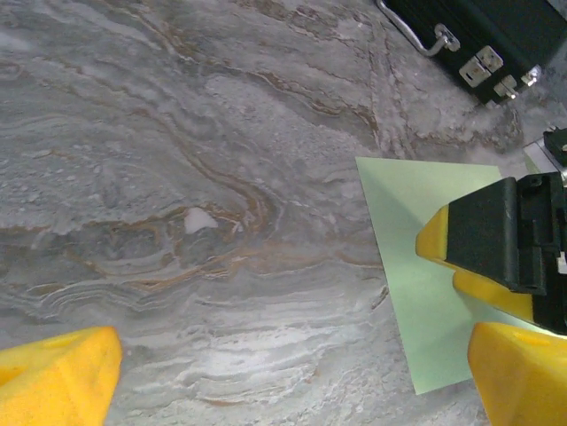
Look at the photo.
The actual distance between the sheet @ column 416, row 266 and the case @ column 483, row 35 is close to 27.4 centimetres.
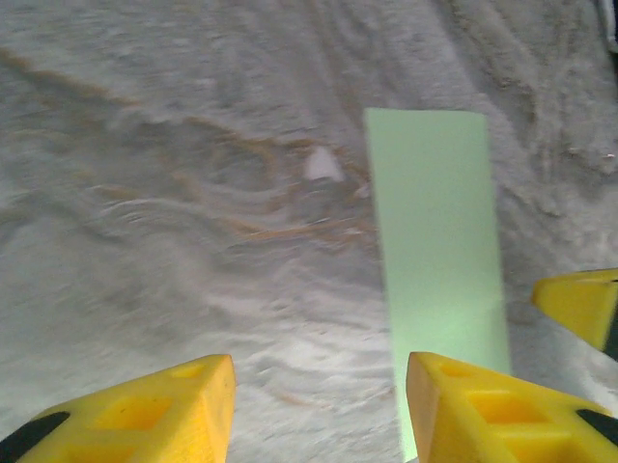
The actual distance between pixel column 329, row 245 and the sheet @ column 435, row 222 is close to 7.8 centimetres.
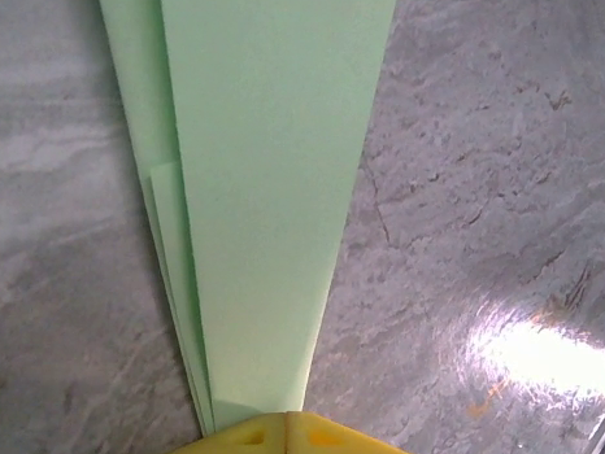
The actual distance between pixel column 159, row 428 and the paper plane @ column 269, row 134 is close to 4.8 centimetres.
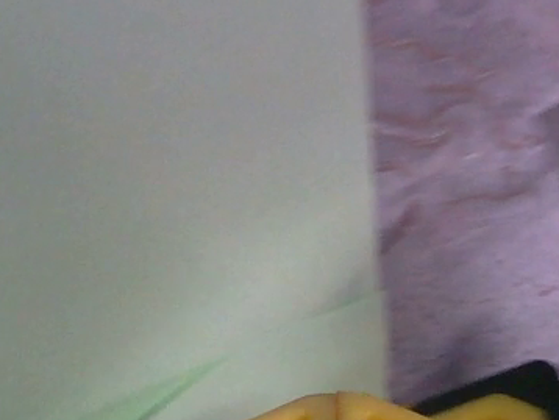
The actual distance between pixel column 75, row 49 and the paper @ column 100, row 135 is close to 1.3 centimetres.
